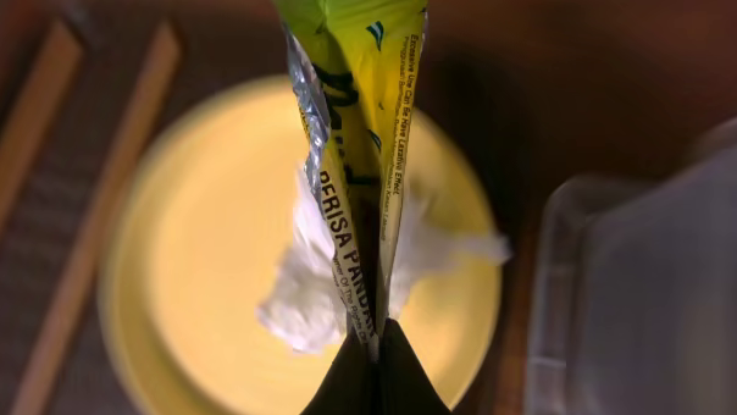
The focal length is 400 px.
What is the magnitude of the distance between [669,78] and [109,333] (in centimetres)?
33.5

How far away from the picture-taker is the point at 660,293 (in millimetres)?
191

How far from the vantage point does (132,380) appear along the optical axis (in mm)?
184

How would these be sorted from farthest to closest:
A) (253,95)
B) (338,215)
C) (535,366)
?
(253,95), (535,366), (338,215)

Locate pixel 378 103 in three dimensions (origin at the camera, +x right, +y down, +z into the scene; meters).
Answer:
(0.002, -0.022, 0.082)

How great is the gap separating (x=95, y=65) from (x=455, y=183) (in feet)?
0.740

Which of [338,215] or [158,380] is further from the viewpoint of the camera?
[158,380]

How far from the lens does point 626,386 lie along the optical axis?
0.606ft

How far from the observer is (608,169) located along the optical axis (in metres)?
0.210

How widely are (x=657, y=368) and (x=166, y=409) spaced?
9.17 inches

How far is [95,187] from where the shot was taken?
0.223m

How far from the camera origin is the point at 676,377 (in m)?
0.183

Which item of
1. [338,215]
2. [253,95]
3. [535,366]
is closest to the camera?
[338,215]

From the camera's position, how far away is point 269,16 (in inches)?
9.35

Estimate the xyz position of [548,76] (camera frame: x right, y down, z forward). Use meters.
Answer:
(0.102, -0.074, 0.223)

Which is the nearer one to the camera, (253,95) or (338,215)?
(338,215)

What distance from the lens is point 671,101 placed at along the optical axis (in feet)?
0.710

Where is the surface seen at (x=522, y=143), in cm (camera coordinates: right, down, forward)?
(8.4, -3.5, 21.5)

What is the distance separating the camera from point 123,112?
231 millimetres

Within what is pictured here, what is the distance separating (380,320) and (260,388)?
14.1 centimetres

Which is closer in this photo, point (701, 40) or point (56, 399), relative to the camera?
point (56, 399)

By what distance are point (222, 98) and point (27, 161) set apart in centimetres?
12.0

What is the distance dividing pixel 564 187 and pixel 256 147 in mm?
164
